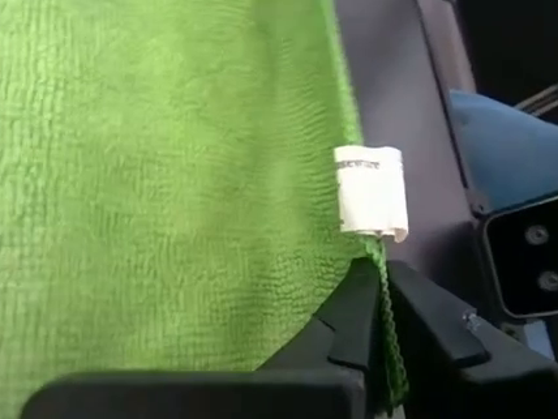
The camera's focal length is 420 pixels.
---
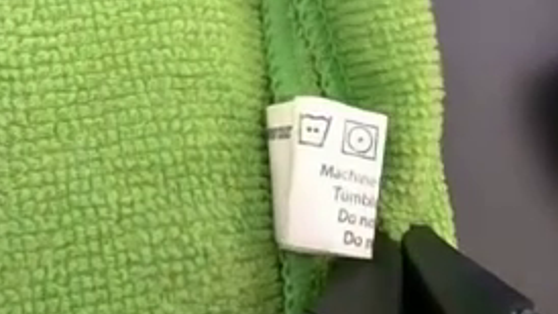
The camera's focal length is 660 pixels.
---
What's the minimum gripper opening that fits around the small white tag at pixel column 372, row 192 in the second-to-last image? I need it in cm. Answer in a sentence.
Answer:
Measured across, the small white tag at pixel column 372, row 192 in the second-to-last image comes to 1.7 centimeters.
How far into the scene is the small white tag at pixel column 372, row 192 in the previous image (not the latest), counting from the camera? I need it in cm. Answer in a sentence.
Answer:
The small white tag at pixel column 372, row 192 in the previous image (not the latest) lies at roughly 9.7 centimeters from the camera.
